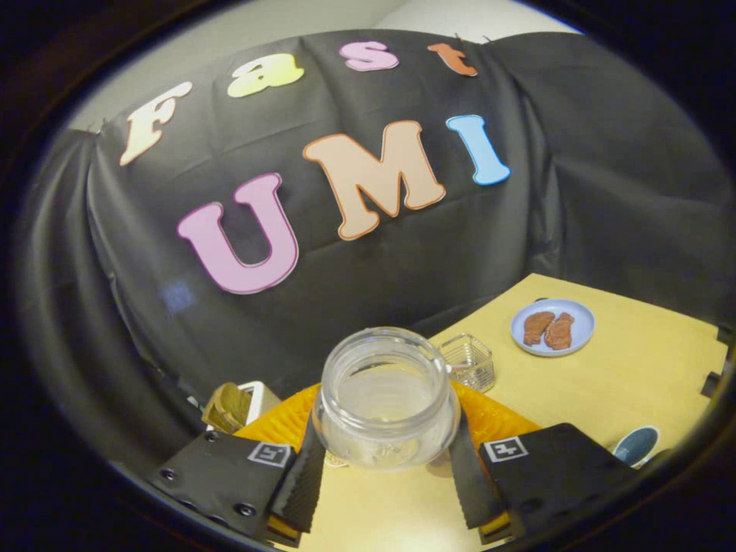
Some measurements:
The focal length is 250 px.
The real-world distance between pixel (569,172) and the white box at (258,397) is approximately 1409 mm.
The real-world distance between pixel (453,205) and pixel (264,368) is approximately 765 mm.
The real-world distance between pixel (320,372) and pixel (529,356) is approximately 538 mm.
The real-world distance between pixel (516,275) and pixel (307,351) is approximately 755 mm.
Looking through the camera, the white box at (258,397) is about 352 mm away.
